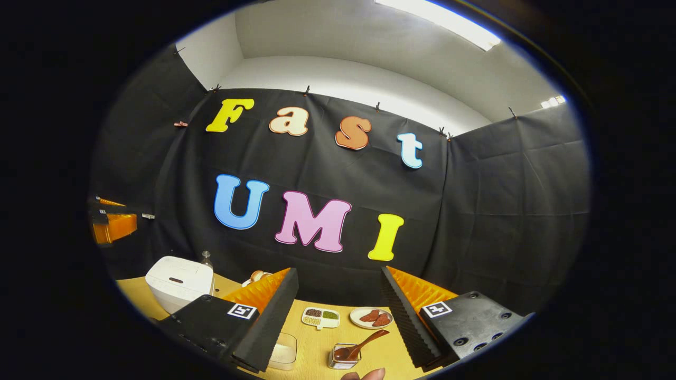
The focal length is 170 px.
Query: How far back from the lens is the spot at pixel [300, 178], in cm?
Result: approximately 86.6 centimeters
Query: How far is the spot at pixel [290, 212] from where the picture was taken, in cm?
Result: approximately 83.1 centimeters
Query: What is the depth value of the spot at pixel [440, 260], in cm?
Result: approximately 81.9 centimeters
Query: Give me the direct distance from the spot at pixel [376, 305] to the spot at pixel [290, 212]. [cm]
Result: approximately 81.7 centimeters
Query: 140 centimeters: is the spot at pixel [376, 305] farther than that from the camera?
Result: no
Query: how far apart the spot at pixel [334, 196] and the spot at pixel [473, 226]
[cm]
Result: approximately 83.4 centimeters
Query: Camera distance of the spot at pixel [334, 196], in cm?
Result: approximately 87.3 centimeters
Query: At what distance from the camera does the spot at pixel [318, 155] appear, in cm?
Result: approximately 89.2 centimeters
